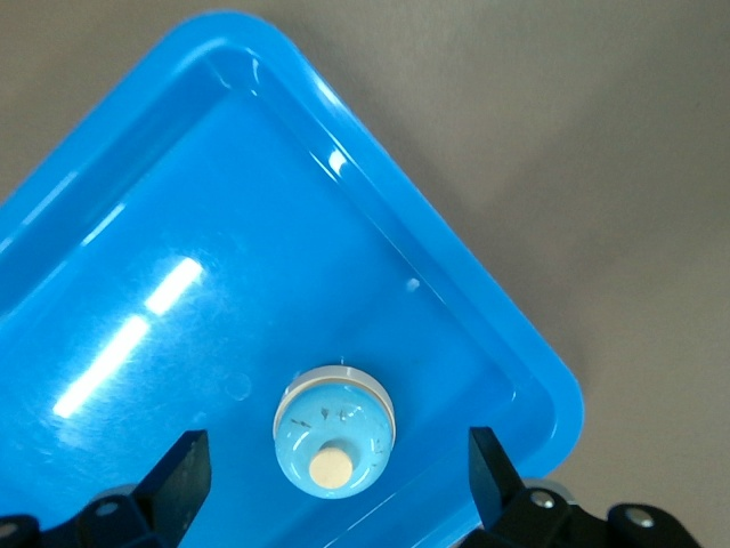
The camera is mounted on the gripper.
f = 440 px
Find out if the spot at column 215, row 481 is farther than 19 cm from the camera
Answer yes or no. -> yes
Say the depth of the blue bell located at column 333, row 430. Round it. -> 21 cm
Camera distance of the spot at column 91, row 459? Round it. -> 25 cm
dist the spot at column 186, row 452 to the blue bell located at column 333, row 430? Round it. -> 9 cm
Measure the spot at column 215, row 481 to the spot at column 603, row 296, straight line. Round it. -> 24 cm
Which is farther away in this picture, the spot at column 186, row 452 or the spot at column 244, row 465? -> the spot at column 244, row 465
